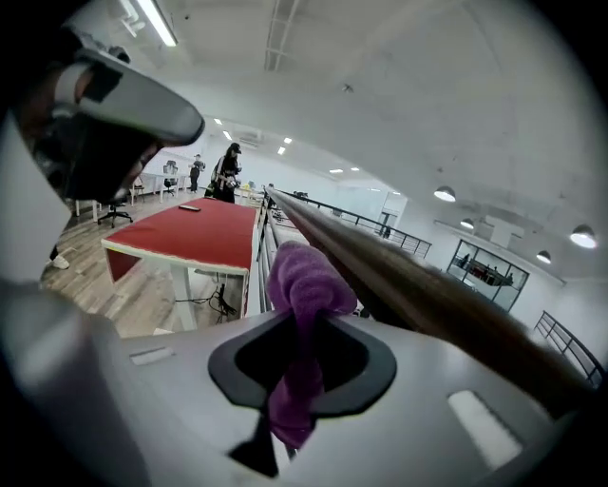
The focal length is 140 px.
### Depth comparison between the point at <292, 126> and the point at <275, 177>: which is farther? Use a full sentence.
Between the point at <292, 126> and the point at <275, 177>, the one lying at greater depth is the point at <275, 177>.

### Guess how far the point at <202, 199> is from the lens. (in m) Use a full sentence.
Along the camera's viewing axis, the point at <202, 199> is 1.16 metres out.

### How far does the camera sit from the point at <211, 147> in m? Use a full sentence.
The distance between the lens and the point at <211, 147> is 5.74 metres.

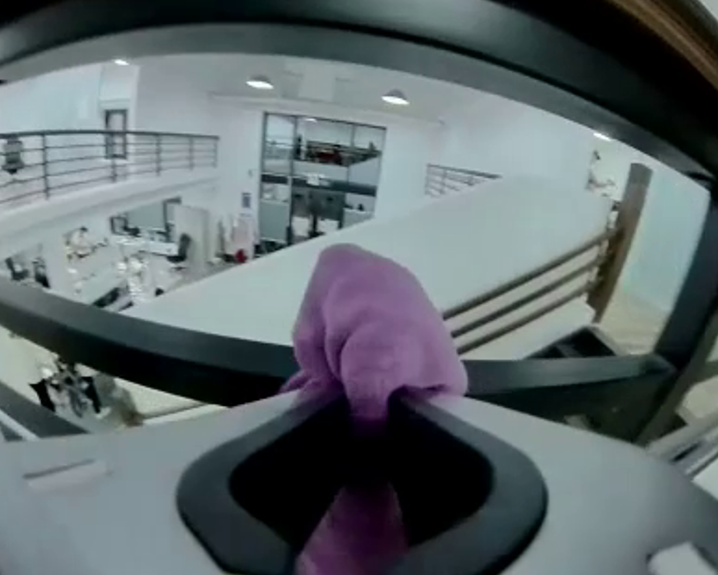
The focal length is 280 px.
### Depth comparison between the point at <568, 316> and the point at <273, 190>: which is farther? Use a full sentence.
Between the point at <568, 316> and the point at <273, 190>, the one lying at greater depth is the point at <273, 190>.

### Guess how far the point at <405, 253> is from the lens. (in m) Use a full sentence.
Along the camera's viewing axis, the point at <405, 253> is 1.66 metres out.

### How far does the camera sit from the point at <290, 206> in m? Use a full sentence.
The distance between the lens and the point at <290, 206> is 7.54 metres.

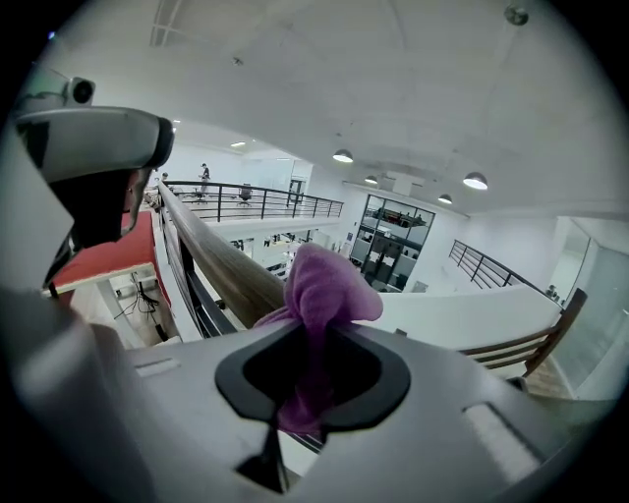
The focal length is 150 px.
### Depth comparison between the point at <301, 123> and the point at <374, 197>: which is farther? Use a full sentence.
Between the point at <301, 123> and the point at <374, 197>, the one lying at greater depth is the point at <374, 197>.

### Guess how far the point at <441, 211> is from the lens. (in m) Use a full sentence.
Along the camera's viewing axis, the point at <441, 211> is 5.30 metres out.

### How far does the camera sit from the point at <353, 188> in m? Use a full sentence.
The distance between the lens and the point at <353, 188> is 7.24 metres.

